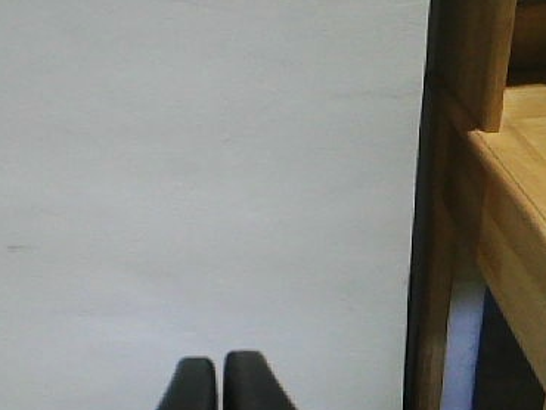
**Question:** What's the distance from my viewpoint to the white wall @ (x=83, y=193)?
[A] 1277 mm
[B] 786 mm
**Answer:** B

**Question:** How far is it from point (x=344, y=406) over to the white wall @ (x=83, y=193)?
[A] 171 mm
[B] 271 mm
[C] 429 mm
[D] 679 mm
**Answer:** C

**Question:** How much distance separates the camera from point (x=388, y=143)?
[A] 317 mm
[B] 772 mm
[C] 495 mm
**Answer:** B

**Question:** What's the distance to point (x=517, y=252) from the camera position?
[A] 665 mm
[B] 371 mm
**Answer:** A

